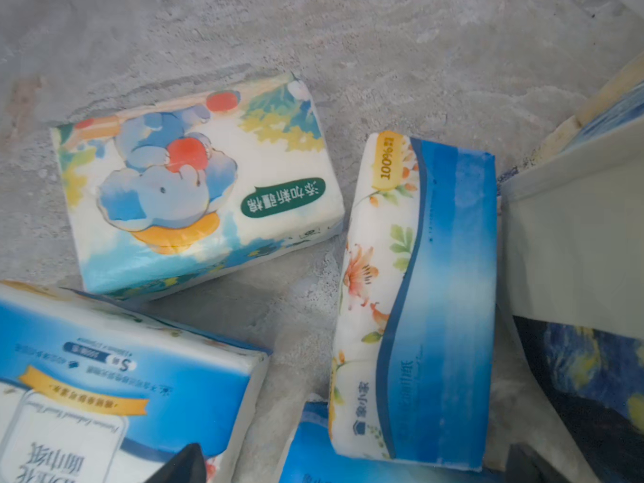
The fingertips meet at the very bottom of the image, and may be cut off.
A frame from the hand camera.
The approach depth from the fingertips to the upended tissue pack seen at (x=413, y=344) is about 5.1 centimetres.
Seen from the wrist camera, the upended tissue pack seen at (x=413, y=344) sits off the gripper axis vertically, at 0.2 centimetres up.
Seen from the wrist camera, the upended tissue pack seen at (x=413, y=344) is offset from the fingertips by 2.1 centimetres to the right.
